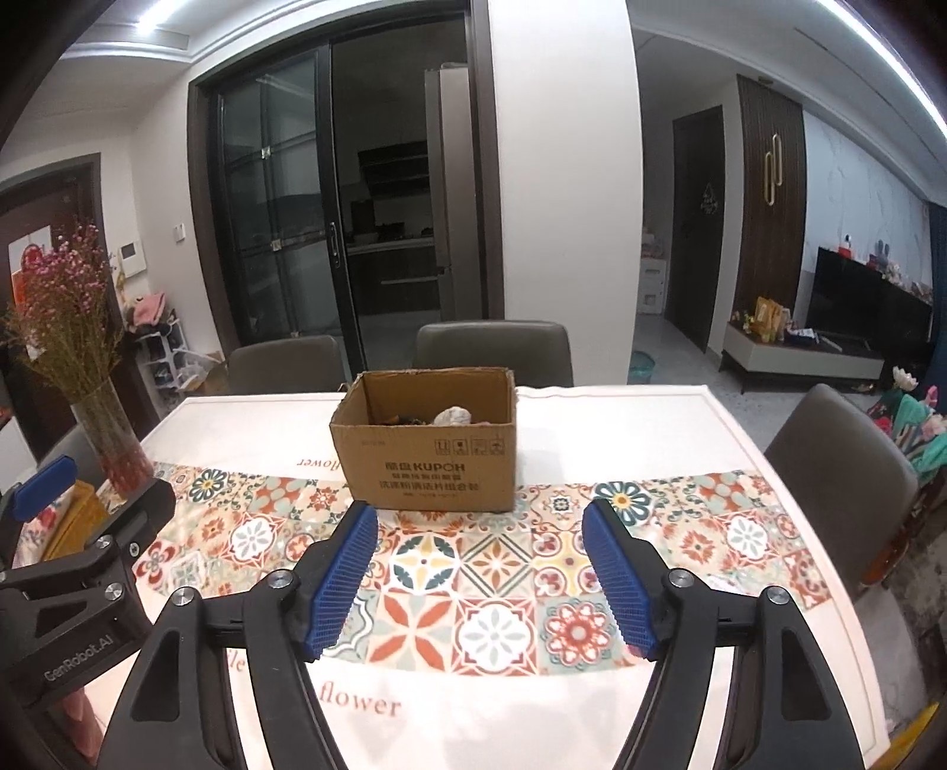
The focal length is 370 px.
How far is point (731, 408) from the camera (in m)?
1.92
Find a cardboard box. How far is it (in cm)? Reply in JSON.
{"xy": [428, 467], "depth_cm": 44.8}
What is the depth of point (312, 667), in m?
0.29
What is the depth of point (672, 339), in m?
2.89
